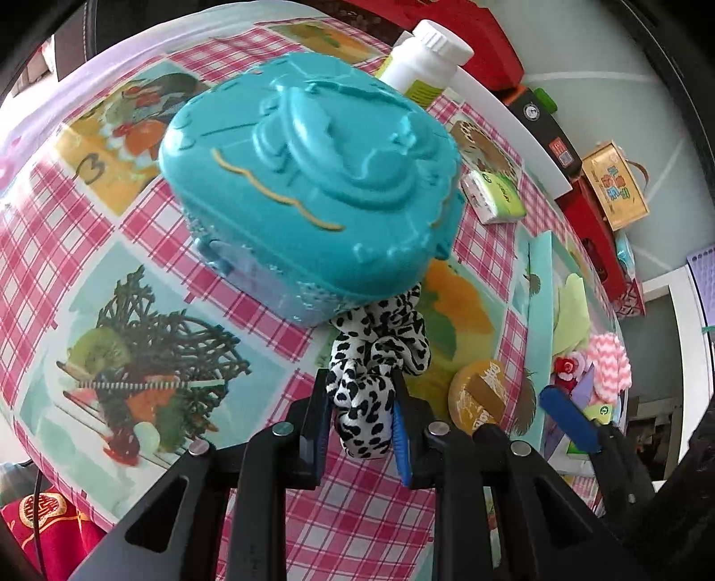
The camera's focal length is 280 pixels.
depth to the spot at pixel 145,326: 9.8 cm
depth to the spot at pixel 266,461: 6.3 cm
depth to the spot at pixel 322,310: 8.5 cm
depth to the spot at pixel 270,295: 10.0 cm
depth to the spot at pixel 237,314: 12.0 cm
